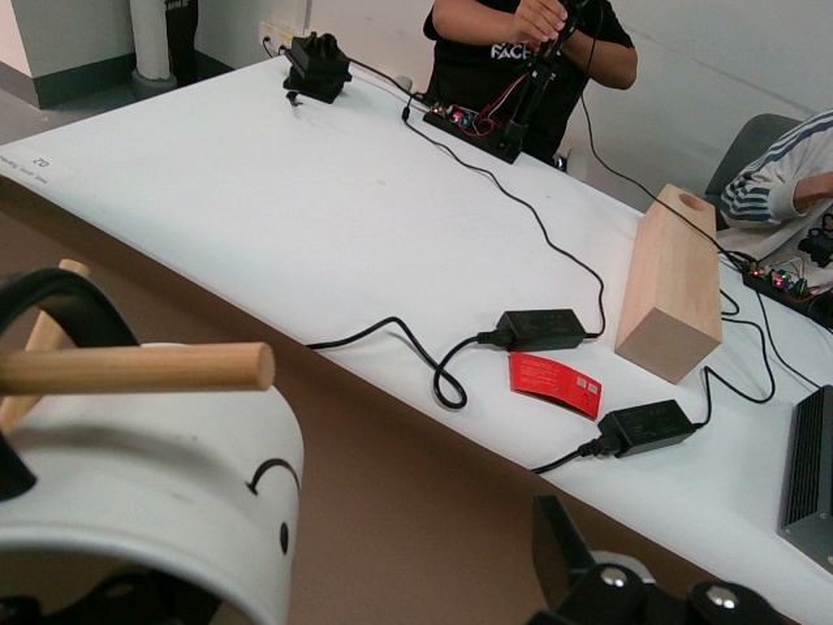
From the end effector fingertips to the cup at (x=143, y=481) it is 3.1 in.
